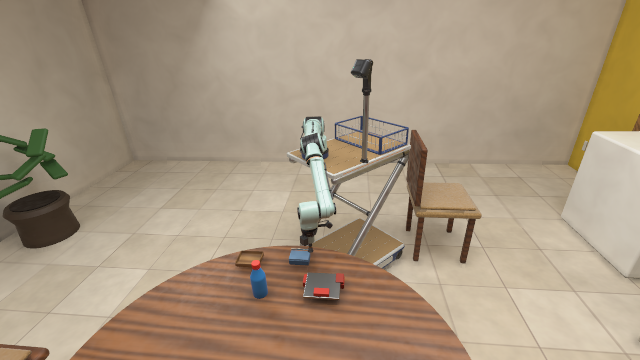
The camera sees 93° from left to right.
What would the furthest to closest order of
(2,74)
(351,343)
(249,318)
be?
(2,74) → (249,318) → (351,343)

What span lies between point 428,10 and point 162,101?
11.436 ft

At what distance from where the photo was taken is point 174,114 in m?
4.196

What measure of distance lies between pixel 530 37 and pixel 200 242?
403.3 cm

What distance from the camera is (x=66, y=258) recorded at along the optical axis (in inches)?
103.01

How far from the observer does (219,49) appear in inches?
147.76

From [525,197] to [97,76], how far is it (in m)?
5.282

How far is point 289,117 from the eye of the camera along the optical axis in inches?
159.32

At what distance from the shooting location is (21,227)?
2.677 metres

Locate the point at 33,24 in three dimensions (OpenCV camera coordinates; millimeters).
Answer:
(-2918, -1584, 3125)

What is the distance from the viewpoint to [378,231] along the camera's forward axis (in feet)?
8.451

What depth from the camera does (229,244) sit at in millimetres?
2713

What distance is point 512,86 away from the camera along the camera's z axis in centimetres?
359.8

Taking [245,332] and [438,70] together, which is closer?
[245,332]

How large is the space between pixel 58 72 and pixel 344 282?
401.1 cm

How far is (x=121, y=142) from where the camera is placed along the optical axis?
14.226 ft

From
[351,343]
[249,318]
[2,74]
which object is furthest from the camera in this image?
[2,74]

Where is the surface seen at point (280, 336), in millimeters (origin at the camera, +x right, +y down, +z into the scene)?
(-137, 543, 1065)

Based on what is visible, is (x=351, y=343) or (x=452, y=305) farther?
(x=452, y=305)

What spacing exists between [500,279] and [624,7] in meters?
3.210

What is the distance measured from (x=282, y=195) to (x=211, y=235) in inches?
36.31

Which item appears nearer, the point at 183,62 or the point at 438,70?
the point at 438,70

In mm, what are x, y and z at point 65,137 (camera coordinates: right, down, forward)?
(-2897, -484, 3493)
